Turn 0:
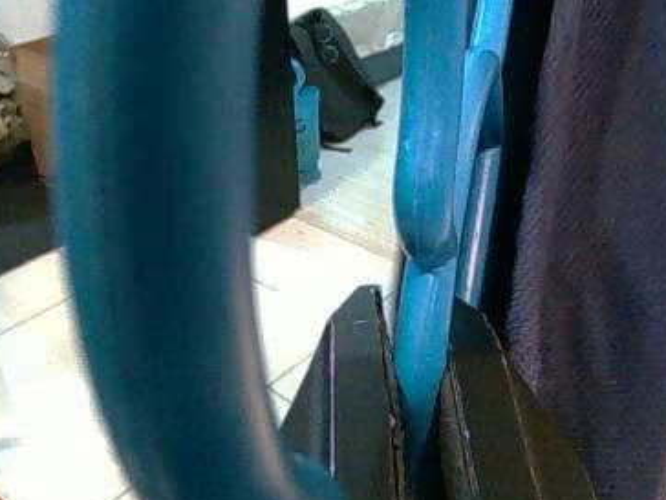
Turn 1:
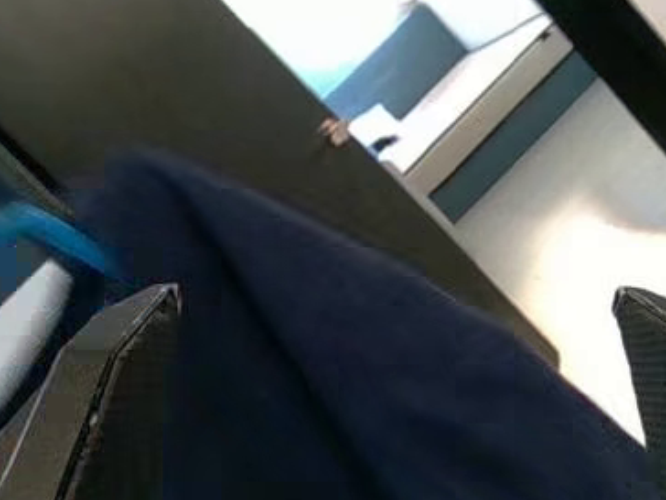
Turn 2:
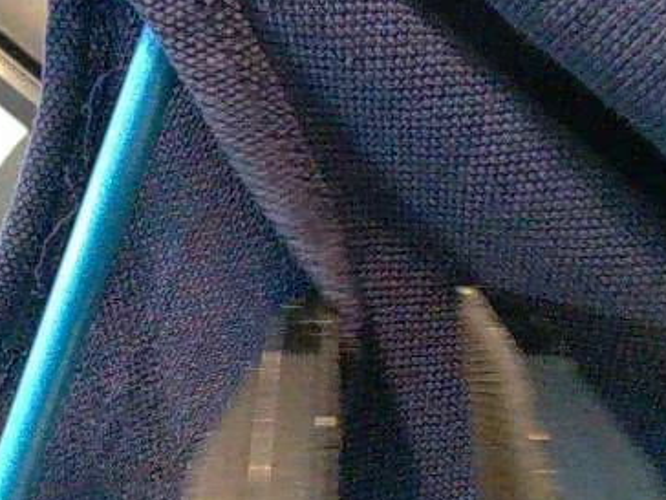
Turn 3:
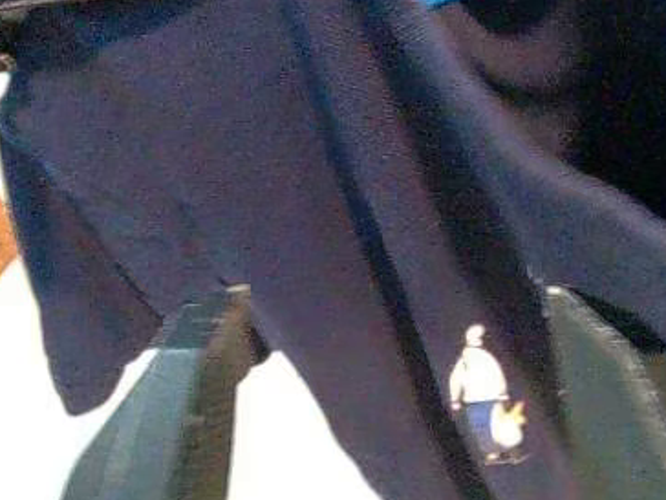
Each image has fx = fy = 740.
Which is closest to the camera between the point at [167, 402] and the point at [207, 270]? Out of the point at [167, 402] and the point at [207, 270], closest to the camera is the point at [167, 402].
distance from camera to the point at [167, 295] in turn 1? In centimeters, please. The point at [167, 295] in turn 1 has a depth from the camera of 10.6 cm.
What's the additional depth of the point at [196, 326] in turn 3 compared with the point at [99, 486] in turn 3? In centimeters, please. The offset in depth of the point at [196, 326] in turn 3 relative to the point at [99, 486] in turn 3 is 2.2 cm.
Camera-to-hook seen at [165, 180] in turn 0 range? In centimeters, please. Looking through the camera, the hook seen at [165, 180] in turn 0 is about 6.4 cm away.
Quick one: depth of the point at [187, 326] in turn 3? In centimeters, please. From where the picture was taken, the point at [187, 326] in turn 3 is about 9.9 cm away.
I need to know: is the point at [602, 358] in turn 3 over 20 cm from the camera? nope
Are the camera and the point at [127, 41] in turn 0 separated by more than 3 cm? yep
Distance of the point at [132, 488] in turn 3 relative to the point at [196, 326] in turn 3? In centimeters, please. Between the point at [196, 326] in turn 3 and the point at [132, 488] in turn 3, the distance is 2.7 cm.
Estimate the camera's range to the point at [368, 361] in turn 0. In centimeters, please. Relative to the camera, the point at [368, 361] in turn 0 sits at a depth of 8.2 cm.
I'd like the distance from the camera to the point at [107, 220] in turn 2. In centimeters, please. The depth of the point at [107, 220] in turn 2 is 9.6 cm.
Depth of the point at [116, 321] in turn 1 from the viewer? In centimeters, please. Relative to the camera, the point at [116, 321] in turn 1 sits at a depth of 9.6 cm.
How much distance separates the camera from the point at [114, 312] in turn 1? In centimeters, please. As far as I can tell, the point at [114, 312] in turn 1 is 9.9 cm from the camera.
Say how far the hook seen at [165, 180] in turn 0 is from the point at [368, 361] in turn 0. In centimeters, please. Measured in 3D, the distance from the hook seen at [165, 180] in turn 0 to the point at [368, 361] in turn 0 is 3.1 cm.
